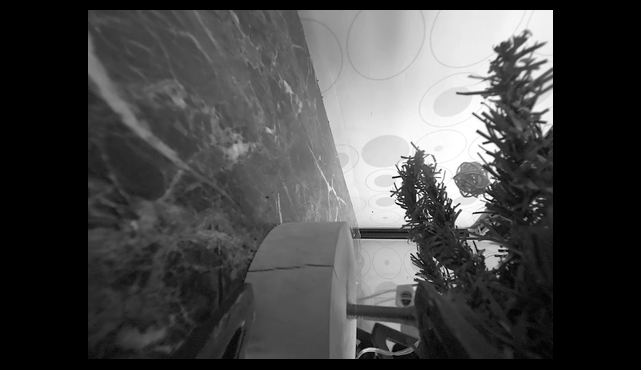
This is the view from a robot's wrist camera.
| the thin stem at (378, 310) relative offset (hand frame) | Right: 3.1 cm, down: 4.9 cm and forward: 2.2 cm. |
